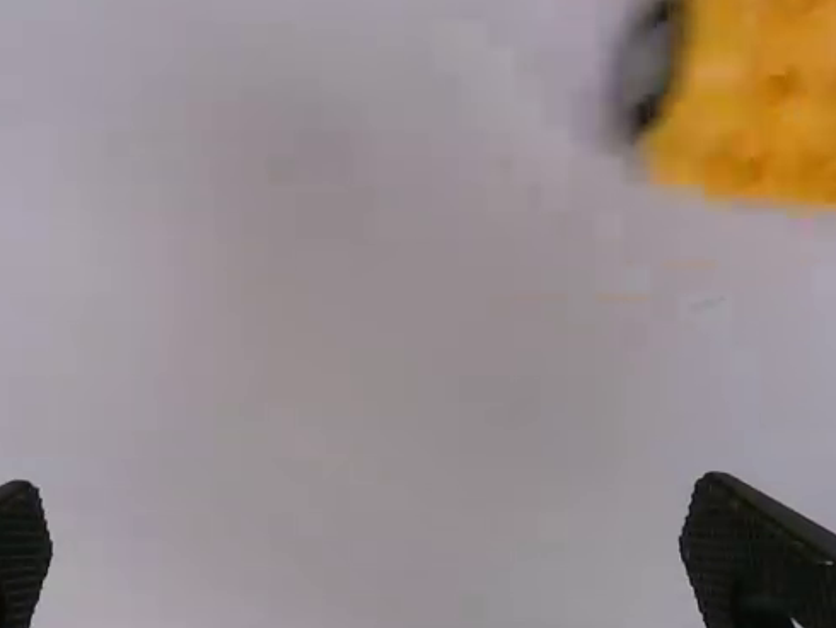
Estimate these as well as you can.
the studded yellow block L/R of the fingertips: right
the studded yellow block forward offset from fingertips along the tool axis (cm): 5.3
